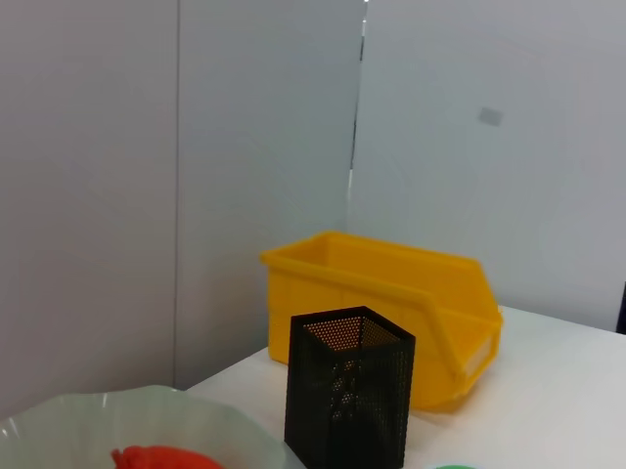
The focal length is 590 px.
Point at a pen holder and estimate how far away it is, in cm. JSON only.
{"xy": [350, 357], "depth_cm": 41.5}
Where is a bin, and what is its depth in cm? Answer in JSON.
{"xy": [455, 292], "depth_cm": 63.0}
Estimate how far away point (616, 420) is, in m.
0.55
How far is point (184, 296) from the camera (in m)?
0.61
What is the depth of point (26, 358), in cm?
46.0
